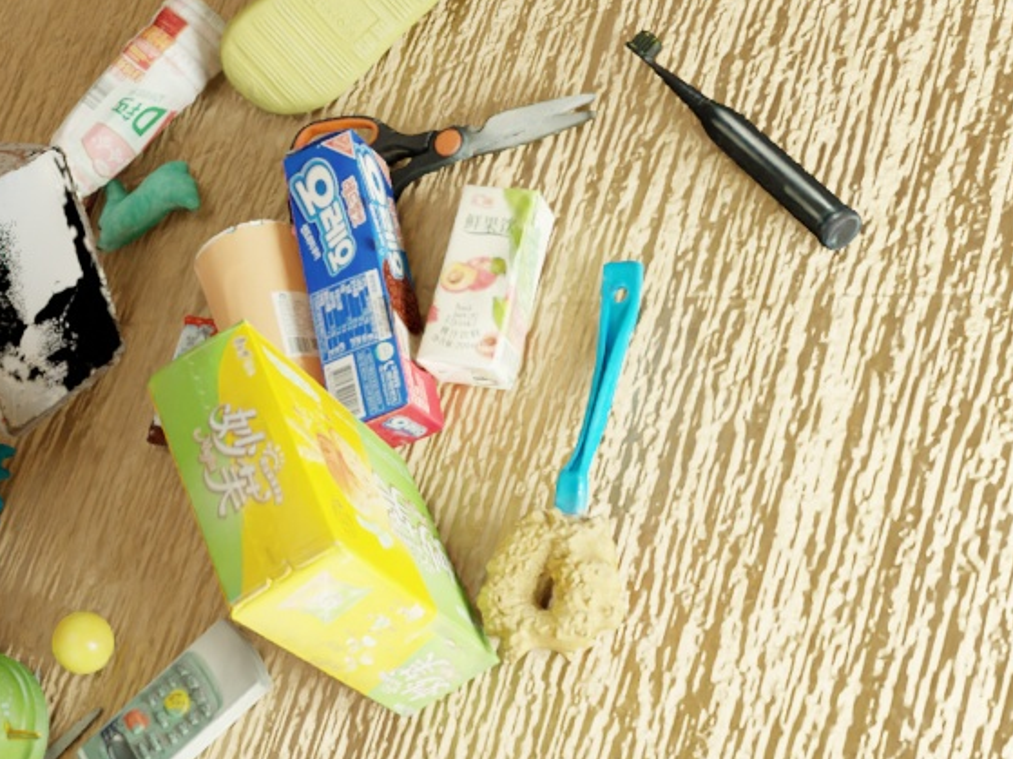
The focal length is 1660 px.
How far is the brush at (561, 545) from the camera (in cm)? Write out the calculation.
Edge pixels: (606, 263), (589, 647)
Real size across the view ≈ 22.2 cm
Size in the image = √((606 - 589)² + (647 - 263)²) = 384 px
Depth = focal length × real size / size in the image = 1660 × 22.2 / 384 = 96.0 cm
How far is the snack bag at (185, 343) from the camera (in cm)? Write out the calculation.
Edge pixels: (203, 314), (157, 446)
Real size across the view ≈ 9.6 cm
Size in the image = √((203 - 157)² + (446 - 314)²) = 140 px
Depth = focal length × real size / size in the image = 1660 × 9.6 / 140 = 113.8 cm
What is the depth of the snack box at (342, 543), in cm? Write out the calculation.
Edge pixels: (227, 328), (402, 714)
Real size across the view ≈ 23.5 cm
Size in the image = √((402 - 227)² + (714 - 328)²) = 424 px
Depth = focal length × real size / size in the image = 1660 × 23.5 / 424 = 92.0 cm
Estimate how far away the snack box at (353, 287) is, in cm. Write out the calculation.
Edge pixels: (323, 134), (393, 445)
Real size across the view ≈ 20.5 cm
Size in the image = √((393 - 323)² + (445 - 134)²) = 319 px
Depth = focal length × real size / size in the image = 1660 × 20.5 / 319 = 106.7 cm
